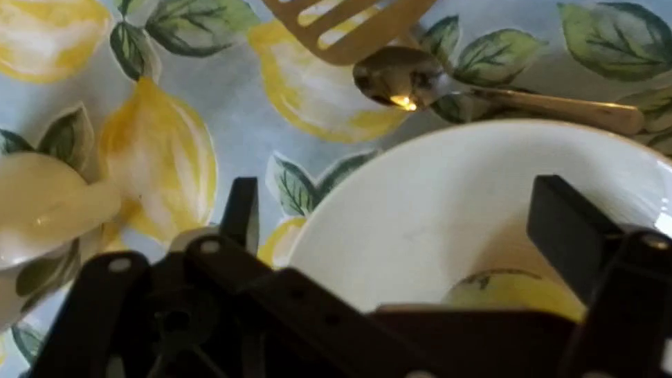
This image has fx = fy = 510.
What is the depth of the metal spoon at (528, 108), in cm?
22.9
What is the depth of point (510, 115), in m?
0.23
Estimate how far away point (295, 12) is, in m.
0.21
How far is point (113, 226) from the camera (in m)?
0.28
